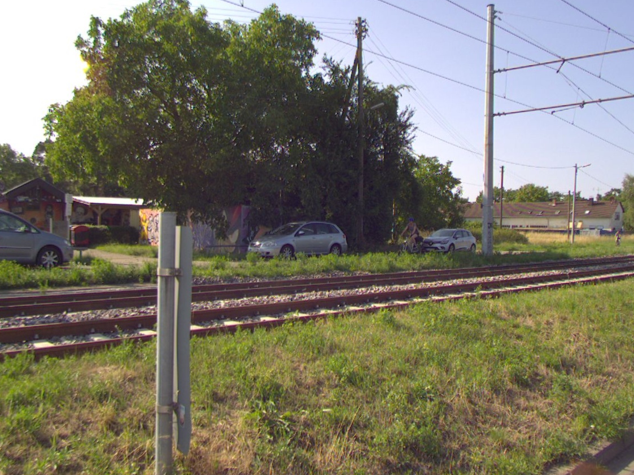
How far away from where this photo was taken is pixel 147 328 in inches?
280

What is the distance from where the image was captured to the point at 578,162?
187 feet

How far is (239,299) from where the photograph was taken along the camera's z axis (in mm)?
9805

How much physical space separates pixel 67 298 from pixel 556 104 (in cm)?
1895

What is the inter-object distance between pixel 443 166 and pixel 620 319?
48.4 m

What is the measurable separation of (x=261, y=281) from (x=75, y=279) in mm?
3980

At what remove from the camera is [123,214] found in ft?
136

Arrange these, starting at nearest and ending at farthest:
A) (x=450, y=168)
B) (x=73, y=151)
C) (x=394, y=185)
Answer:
1. (x=73, y=151)
2. (x=394, y=185)
3. (x=450, y=168)

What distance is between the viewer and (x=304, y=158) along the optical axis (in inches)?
1075

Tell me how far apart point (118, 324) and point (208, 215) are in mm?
20480

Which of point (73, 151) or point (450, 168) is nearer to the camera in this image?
point (73, 151)

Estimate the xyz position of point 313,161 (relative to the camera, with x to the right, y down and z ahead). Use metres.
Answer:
(-0.21, -3.63, 28.03)

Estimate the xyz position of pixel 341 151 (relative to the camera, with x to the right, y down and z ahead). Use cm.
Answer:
(115, -405, 2754)

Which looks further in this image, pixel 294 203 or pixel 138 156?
pixel 294 203

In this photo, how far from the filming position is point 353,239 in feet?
94.8

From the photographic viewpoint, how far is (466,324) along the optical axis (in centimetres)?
593

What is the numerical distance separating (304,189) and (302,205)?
3140 mm

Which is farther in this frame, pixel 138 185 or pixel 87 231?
pixel 87 231

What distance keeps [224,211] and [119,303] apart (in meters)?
20.4

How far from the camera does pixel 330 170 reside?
90.3 feet

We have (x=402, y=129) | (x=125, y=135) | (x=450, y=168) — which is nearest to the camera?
(x=125, y=135)

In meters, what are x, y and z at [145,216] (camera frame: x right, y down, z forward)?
(-11.78, -1.40, 37.76)

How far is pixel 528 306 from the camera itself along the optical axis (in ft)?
25.0
